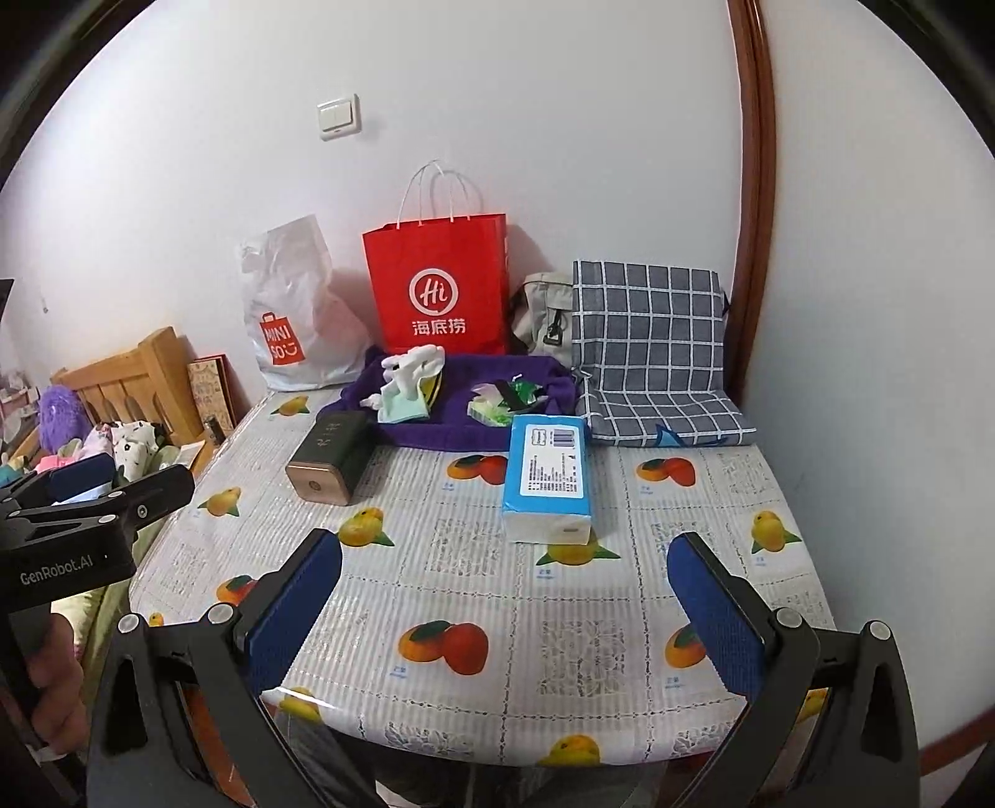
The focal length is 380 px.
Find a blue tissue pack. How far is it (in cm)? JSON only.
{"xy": [547, 486], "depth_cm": 39.0}
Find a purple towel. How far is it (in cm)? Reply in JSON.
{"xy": [451, 430], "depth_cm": 51.2}
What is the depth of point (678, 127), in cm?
50.5
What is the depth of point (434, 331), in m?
0.662
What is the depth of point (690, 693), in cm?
24.7
